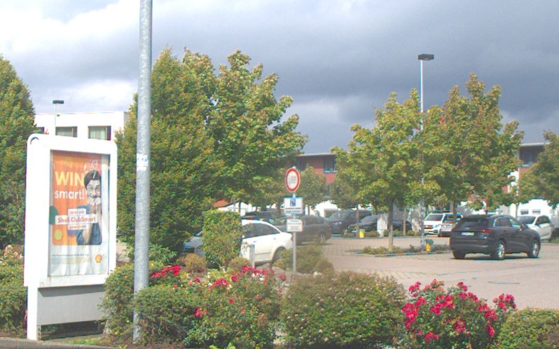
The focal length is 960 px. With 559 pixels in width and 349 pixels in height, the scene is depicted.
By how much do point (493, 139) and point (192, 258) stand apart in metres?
21.8

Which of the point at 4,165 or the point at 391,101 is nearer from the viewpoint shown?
the point at 4,165

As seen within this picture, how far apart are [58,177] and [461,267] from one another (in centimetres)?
2039

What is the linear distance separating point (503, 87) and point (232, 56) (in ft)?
51.6

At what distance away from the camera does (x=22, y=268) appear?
46.4 ft

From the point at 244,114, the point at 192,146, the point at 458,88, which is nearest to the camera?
the point at 192,146

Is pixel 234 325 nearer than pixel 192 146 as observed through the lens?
Yes

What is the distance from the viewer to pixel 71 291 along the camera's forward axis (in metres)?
13.1

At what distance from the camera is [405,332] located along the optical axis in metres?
9.68

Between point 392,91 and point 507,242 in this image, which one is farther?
point 392,91

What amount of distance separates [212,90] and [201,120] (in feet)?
4.94

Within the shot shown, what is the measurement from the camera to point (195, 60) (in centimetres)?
3181

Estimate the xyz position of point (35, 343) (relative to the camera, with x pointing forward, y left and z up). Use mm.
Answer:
(11490, 2988, -1979)

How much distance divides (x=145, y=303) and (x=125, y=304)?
1187 millimetres

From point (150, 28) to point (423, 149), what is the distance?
29.0 metres

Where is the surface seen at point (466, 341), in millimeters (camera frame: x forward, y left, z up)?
(9547, -1846, -1569)

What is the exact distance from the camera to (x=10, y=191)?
30.8 metres

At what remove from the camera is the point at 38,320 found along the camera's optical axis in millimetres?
12691

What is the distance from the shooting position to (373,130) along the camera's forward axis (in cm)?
3903

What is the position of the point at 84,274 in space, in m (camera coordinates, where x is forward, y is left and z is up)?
(13.27, 2.74, -1.34)

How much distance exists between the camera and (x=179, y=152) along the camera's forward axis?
86.4ft

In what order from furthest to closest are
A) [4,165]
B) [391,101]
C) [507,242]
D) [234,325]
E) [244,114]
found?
1. [391,101]
2. [507,242]
3. [4,165]
4. [244,114]
5. [234,325]

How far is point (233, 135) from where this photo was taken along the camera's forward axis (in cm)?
2960
